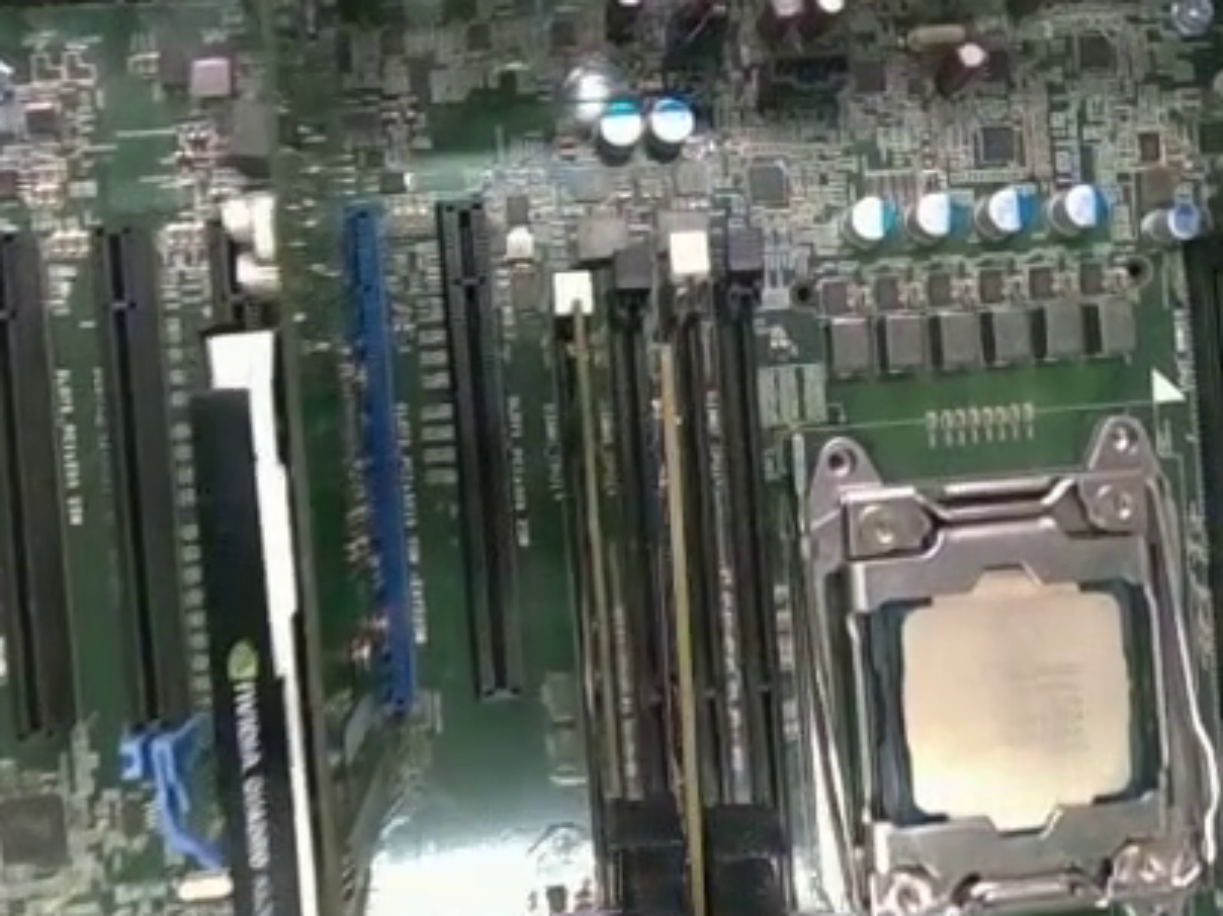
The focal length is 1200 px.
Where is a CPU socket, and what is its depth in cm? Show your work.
Pixel: (1009, 741)
Edges: (991, 477), (1022, 910)
Size in the image = √((1022 − 991)² + (910 − 477)²) = 434 px
Real size ≈ 8.3 cm
Distance from the camera = focal length × real size / size in the image = 1200 × 8.3 / 434 = 22.9 cm
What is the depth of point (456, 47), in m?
0.224
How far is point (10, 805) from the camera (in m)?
0.216
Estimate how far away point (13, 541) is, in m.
0.211
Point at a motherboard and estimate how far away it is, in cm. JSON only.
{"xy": [726, 362], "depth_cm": 22.6}
